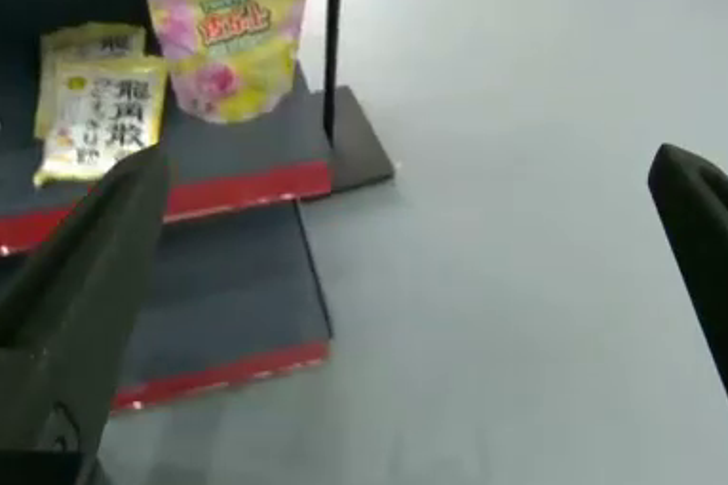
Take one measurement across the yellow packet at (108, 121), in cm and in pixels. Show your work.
Physical size ≈ 11.6 cm
Opposite edges: (54, 121), (160, 121)
Apparent size = 160 - 54 = 106 px
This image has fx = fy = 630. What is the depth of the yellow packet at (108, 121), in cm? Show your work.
Distance from the camera = focal length * physical size / apparent size = 630 * 11.6 / 106 = 68.9 cm
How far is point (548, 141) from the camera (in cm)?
154.8
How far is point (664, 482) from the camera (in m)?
1.09
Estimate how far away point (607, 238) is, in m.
1.39
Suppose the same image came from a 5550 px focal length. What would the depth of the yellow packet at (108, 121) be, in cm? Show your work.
Distance from the camera = focal length * physical size / apparent size = 5550 * 11.6 / 106 = 607.4 cm
